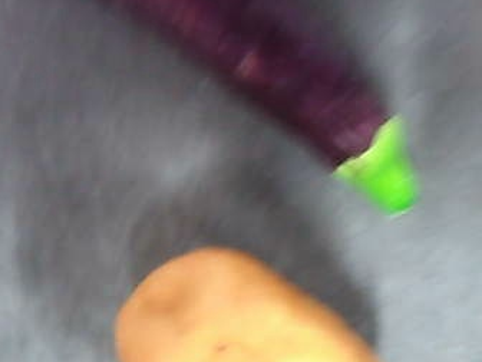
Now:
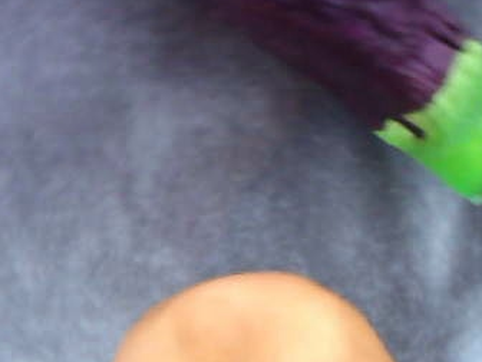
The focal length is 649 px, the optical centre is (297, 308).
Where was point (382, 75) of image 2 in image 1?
[338, 135]
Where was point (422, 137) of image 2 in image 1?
[361, 173]
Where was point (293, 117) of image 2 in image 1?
[280, 162]
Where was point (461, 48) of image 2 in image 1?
[383, 122]
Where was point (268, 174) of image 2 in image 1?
[264, 198]
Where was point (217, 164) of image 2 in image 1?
[231, 190]
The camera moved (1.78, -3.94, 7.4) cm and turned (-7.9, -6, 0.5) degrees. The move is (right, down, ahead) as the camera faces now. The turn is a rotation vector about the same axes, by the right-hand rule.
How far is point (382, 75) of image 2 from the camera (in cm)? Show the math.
Match in image 1: (338, 135)
Lens distortion: small
Without the rotation = (338, 135) rotated by (7.9, 6, -0.5) degrees = (409, 31)
Shift in y = 31 − 75 = -44 px
Pixels from centre = 31 − 308 = -277 px
Depth = (focal length × move down − pixels from centre × move ahead) / shift = (649 × (-3.94) − (-277) × 7.4) / (-44) = (-2557.06 − (-2049.8)) / (-44) = -507.26 / (-44) = 11.5 cm
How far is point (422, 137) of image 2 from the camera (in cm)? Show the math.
Match in image 1: (361, 173)
Lens distortion: small
Without the rotation = (361, 173) rotated by (7.9, 6, -0.5) degrees = (433, 72)
Shift in y = 72 − 137 = -65 px
Pixels from centre = 72 − 308 = -236 px
Depth = (focal length × move down − pixels from centre × move ahead) / shift = (649 × (-3.94) − (-236) × 7.4) / (-65) = (-2557.06 − (-1746.4)) / (-65) = -810.66 / (-65) = 12.5 cm
